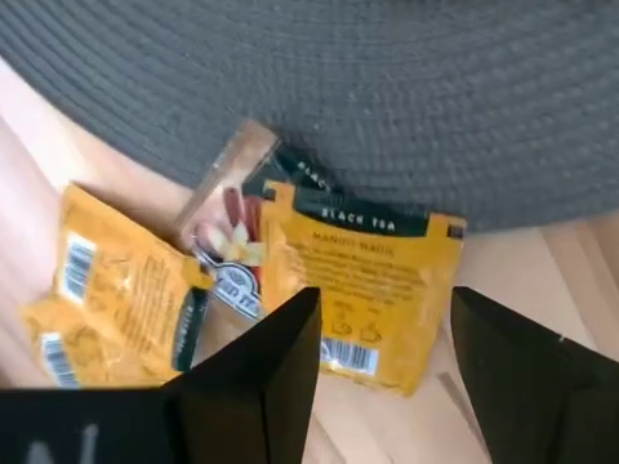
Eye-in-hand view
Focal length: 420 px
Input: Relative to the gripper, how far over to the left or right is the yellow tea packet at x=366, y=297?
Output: Left by 0.5 centimetres
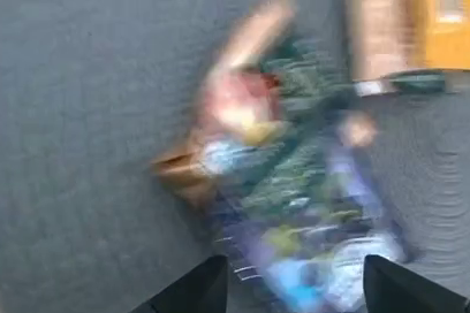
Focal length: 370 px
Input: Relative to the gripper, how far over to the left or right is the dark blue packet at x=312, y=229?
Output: Right by 0.7 centimetres
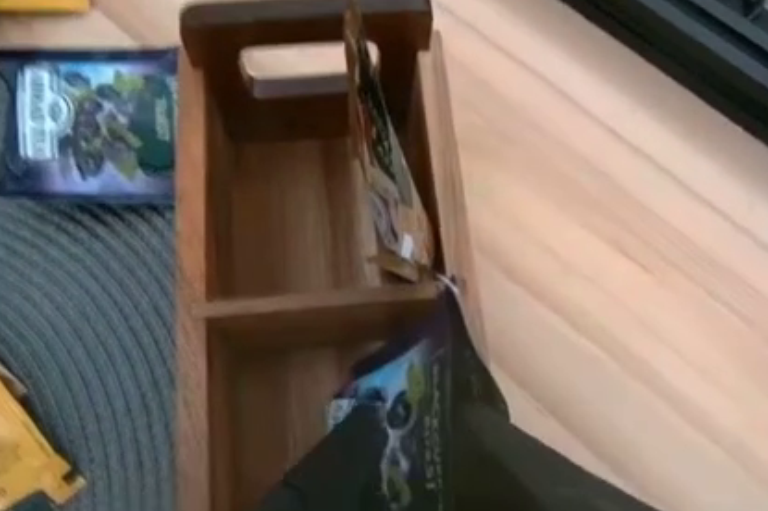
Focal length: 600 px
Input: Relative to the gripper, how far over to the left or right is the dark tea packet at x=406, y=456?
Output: Left by 0.2 centimetres
